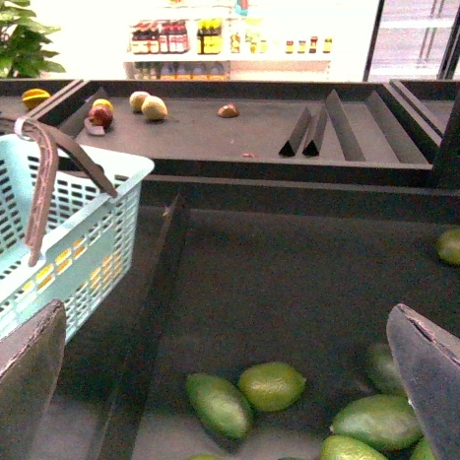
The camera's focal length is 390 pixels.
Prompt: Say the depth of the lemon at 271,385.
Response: About 18.8 inches

